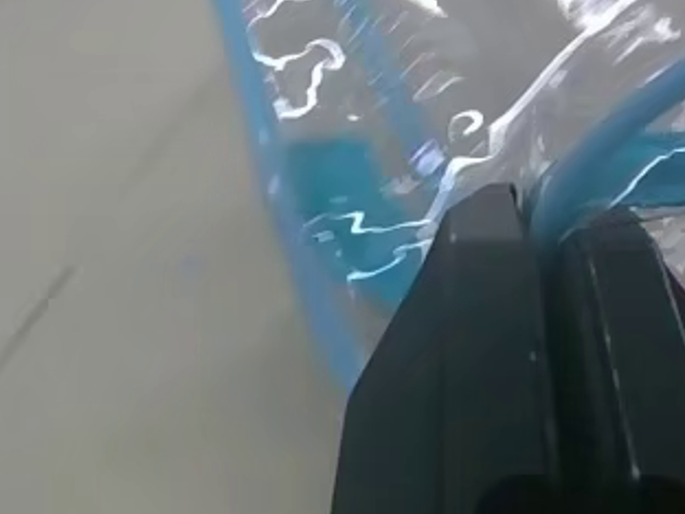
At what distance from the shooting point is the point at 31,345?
0.713ft

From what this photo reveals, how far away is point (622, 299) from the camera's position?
2.68 inches

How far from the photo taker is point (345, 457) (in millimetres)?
64

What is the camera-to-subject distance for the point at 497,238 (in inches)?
3.03

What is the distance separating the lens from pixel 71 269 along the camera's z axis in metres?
0.23

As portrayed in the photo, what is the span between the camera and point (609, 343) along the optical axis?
0.213 ft

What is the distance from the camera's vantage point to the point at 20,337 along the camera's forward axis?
0.22 metres

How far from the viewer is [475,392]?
0.205 ft
